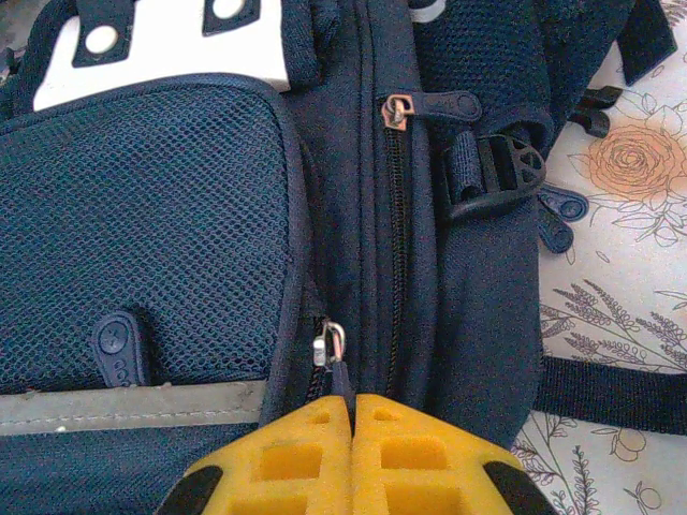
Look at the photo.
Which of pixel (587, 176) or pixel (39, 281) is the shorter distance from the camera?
pixel (39, 281)

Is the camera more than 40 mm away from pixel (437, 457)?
yes

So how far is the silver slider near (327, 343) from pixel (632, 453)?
about 140 mm

